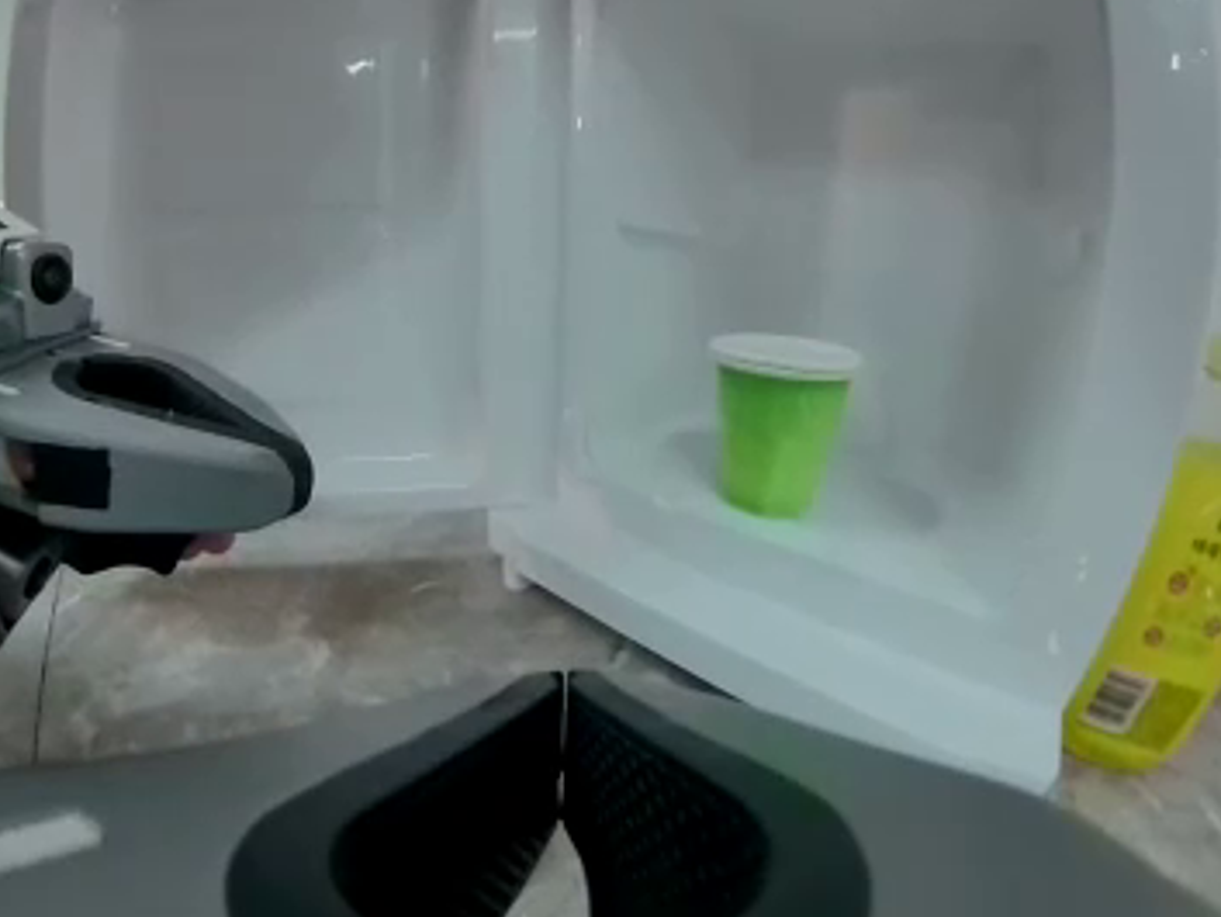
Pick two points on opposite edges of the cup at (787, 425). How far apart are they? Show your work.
True size ≈ 5.6 cm
Edges: (721, 425), (838, 425)
Size in the image = 838 − 721 = 117 px
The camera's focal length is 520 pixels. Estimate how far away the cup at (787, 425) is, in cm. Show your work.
Distance from the camera = focal length × true size ÷ size in the image = 520 × 5.6 ÷ 117 = 24.9 cm
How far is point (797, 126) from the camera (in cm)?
31.8
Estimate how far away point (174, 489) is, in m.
0.119
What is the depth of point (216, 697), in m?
0.219
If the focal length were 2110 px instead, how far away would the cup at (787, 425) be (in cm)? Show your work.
Distance from the camera = focal length × true size ÷ size in the image = 2110 × 5.6 ÷ 117 = 101.0 cm
